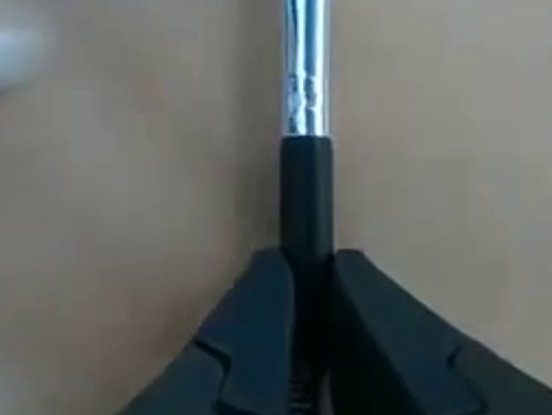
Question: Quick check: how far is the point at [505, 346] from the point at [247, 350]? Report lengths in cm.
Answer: 4.9cm

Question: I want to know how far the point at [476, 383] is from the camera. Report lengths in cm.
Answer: 6.8cm

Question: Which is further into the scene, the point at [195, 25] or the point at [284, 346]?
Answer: the point at [195, 25]

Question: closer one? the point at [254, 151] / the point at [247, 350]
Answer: the point at [247, 350]

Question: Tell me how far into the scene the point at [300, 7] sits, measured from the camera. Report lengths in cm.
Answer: 10.1cm

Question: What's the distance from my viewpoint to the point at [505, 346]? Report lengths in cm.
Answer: 10.6cm

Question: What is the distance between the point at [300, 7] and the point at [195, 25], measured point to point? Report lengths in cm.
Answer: 1.6cm

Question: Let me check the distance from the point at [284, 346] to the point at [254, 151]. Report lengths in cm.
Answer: 3.8cm

